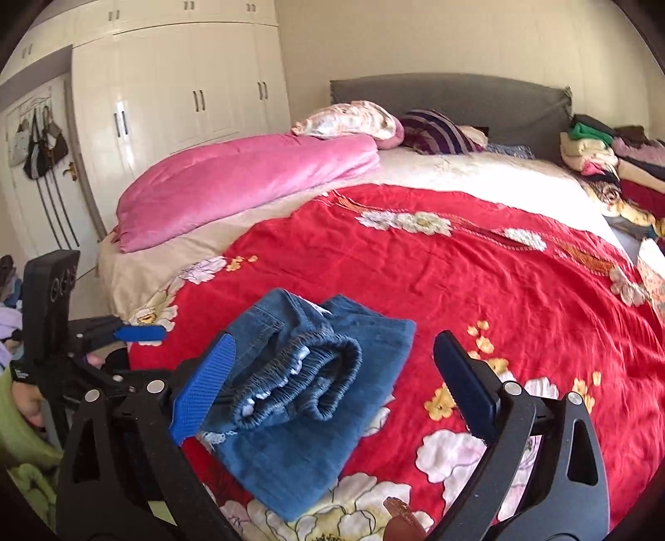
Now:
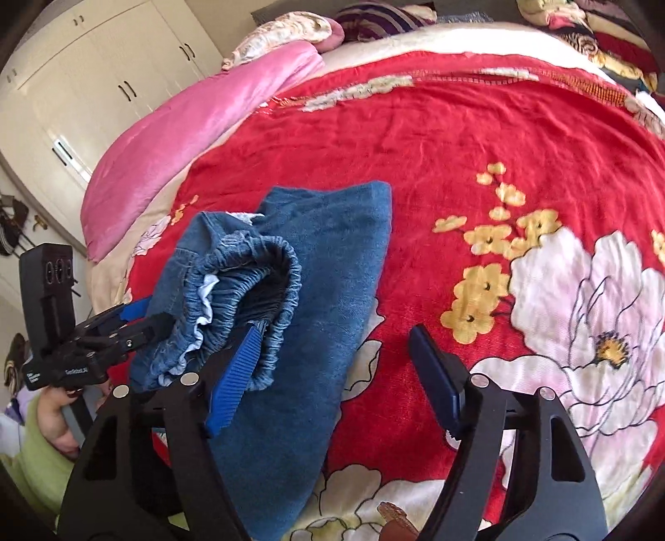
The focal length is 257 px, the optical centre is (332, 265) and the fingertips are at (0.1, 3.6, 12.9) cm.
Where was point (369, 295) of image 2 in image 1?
[391, 384]
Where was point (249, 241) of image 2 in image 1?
[339, 337]
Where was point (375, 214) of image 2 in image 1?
[404, 340]
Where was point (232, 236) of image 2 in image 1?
[326, 329]
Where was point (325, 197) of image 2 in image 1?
[377, 320]
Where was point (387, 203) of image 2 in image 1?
[411, 335]
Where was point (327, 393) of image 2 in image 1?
[357, 429]
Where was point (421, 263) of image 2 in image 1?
[421, 374]
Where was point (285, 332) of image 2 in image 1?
[345, 392]
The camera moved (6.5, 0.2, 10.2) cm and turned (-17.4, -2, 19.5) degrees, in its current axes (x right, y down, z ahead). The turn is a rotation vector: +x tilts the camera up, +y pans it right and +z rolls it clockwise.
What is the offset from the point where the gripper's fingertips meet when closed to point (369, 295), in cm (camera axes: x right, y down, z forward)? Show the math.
Match in image 1: (391, 384)
Lens distortion: too large to triangulate
Depth ≈ 13.1 cm
Right of the camera = (x − centre x) × depth ÷ focal length = (369 − 332) × 13.1 ÷ 257 = 1.9 cm
Down from the camera = (y − centre y) × depth ÷ focal length = (295 − 265) × 13.1 ÷ 257 = 1.5 cm
From the fingertips = (right, down, depth) − fingertips = (1.9, 1.5, 13.1) − (0.1, 3.6, 12.9) = (1.8, -2.1, 0.2) cm
Between the fingers? no
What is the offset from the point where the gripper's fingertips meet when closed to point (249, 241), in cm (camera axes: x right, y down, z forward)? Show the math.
Match in image 1: (339, 337)
Lens distortion: small
Corrected for the turn = (339, 337) rotated by (17.4, 2, -19.5) degrees = (357, 251)
Disparity in x = 357 − 249 = 108 px
Pixels from centre = 357 − 332 = 25 px
Depth = (focal length × move right − pixels from centre × move ahead) ÷ disparity = (257 × 6.5 − 25 × 10.2) ÷ 108 = (1670.5 − 255) ÷ 108 = 1415.5 ÷ 108 = 13.1 cm
Right of the camera ≈ -4.4 cm
Down from the camera ≈ -1.3 cm
From the fingertips = (right, down, depth) − fingertips = (-4.4, -1.3, 13.1) − (0.1, 3.6, 12.9) = (-4.5, -4.9, 0.2) cm
Between the fingers? no
